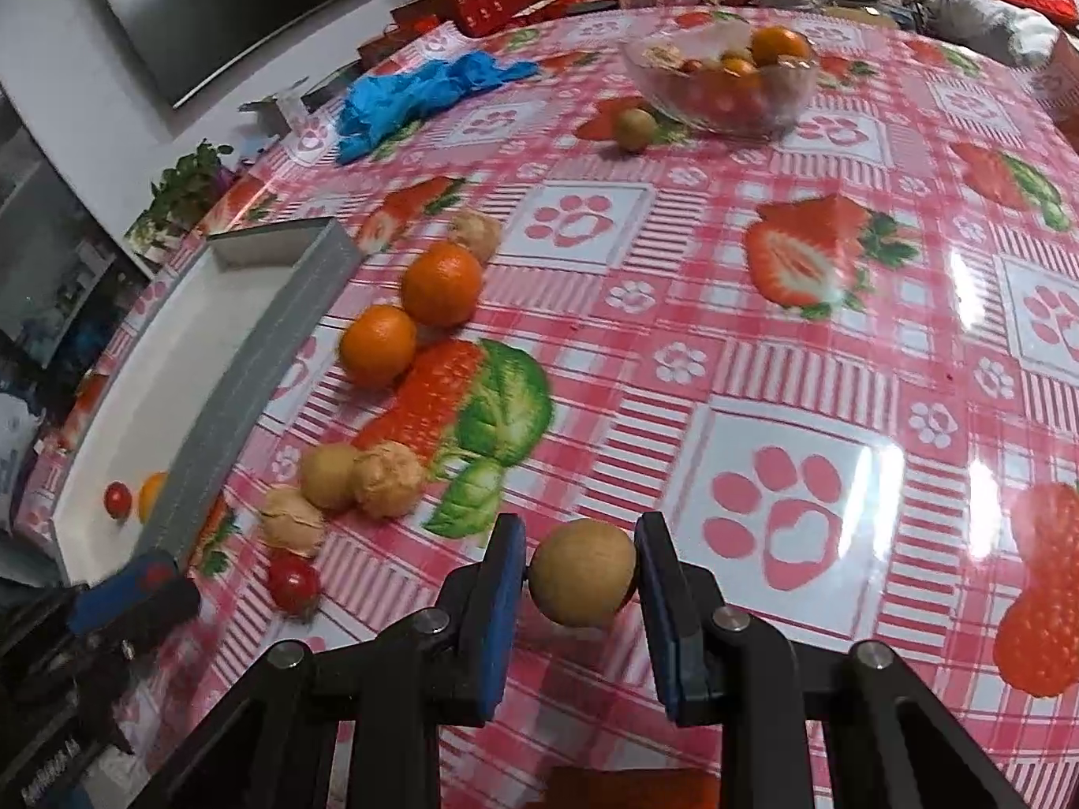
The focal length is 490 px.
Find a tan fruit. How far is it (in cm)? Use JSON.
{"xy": [635, 129], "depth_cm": 24.4}
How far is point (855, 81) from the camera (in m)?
0.266
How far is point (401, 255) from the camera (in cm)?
26.0
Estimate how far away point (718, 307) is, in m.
0.184
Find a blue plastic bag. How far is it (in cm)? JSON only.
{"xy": [424, 94], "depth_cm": 37.3}
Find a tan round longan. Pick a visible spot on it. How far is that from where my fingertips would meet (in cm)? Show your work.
Where the fingertips would meet: pixel (580, 541), depth ≈ 12.9 cm
Tan round longan: pixel (584, 572), depth ≈ 10.2 cm
Ahead = object depth − fingertip depth = 10.2 − 12.9 = -2.7 cm
Right of the fingertips ≈ 0.1 cm
Down from the fingertips ≈ -0.1 cm
Straight-line distance = √(ahead² + right² + down²) = √((-2.7)² + 0.1² + (-0.1)²) = 2.7 cm
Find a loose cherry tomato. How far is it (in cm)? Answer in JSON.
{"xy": [294, 583], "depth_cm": 14.7}
